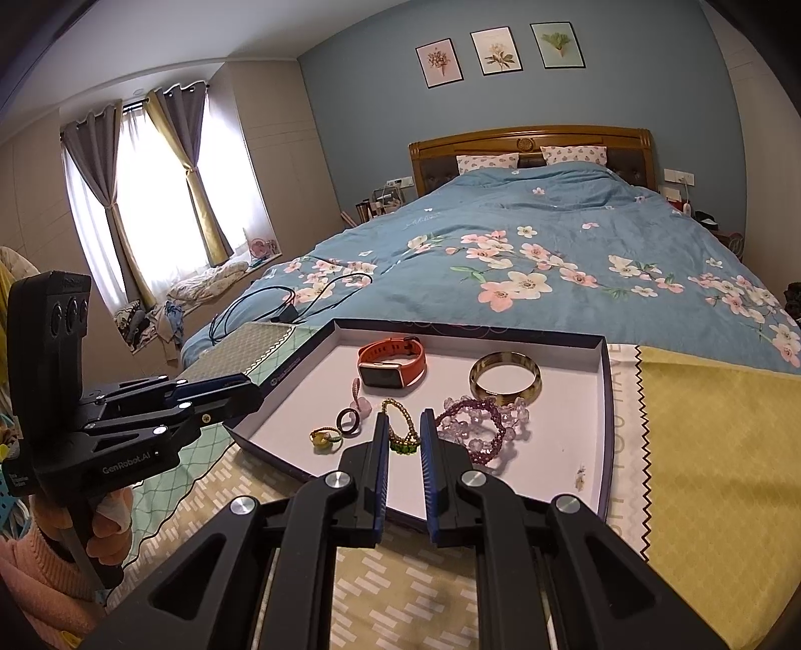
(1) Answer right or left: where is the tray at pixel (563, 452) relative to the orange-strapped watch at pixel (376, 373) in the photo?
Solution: Right
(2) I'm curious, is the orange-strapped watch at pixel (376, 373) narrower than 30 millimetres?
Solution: No
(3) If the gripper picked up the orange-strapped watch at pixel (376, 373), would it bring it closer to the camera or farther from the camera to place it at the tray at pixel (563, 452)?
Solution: Closer
